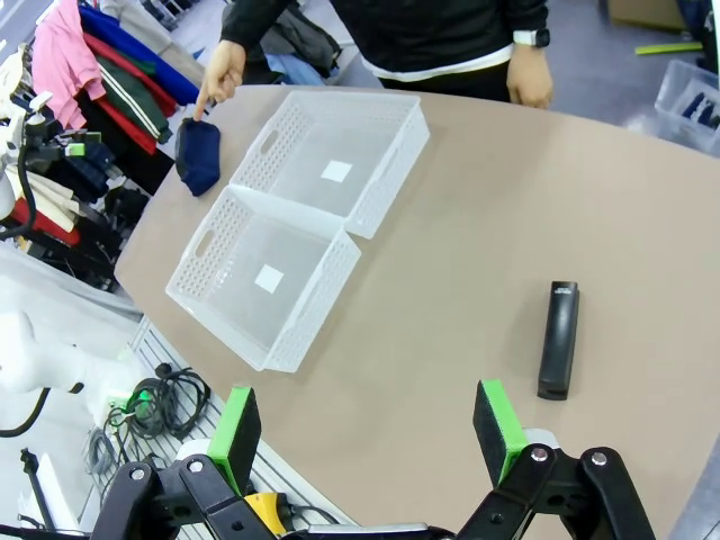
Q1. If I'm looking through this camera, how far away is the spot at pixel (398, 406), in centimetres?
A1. 45.6 cm or so.

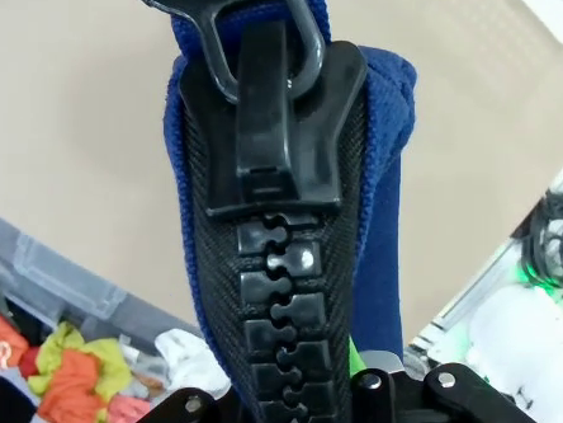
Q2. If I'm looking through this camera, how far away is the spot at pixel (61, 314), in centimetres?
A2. 145.1 cm or so.

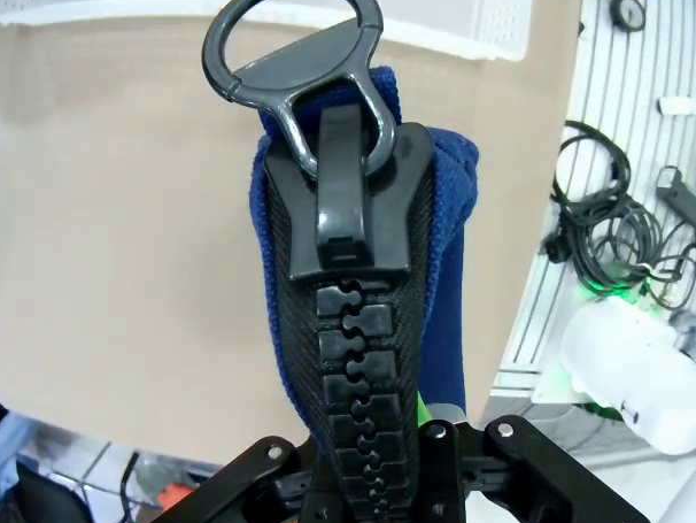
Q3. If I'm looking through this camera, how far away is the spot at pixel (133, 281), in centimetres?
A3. 34.4 cm or so.

